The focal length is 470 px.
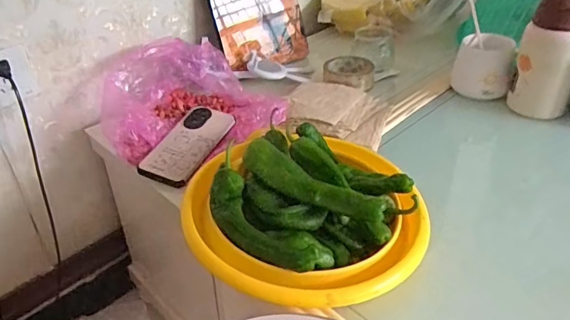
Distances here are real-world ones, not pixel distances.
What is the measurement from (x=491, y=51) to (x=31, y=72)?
0.719m

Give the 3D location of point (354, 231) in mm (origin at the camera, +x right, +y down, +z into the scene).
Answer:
(72, 75, 506)

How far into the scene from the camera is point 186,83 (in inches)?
31.26

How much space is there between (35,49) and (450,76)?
672mm

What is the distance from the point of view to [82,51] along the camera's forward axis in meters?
0.736

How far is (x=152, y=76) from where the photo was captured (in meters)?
0.765

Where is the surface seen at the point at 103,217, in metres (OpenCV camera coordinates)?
(-0.347, 0.110, 0.880)

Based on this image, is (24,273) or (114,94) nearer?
(114,94)

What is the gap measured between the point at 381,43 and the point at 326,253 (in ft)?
1.649

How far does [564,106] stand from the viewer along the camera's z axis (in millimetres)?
721

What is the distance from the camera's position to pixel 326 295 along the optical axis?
0.436 m

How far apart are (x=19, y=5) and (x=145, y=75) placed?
21.2 centimetres

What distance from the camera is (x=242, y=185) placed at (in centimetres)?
50.2

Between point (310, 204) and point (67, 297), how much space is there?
0.638 meters

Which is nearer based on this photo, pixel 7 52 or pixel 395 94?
pixel 7 52

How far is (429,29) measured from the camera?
40.21 inches

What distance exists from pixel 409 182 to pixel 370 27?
519 mm

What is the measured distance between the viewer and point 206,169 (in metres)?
0.569

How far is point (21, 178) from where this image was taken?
2.447 ft

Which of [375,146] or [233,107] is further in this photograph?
[233,107]

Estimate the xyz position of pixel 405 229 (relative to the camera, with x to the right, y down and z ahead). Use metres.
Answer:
(0.122, 0.070, 0.496)
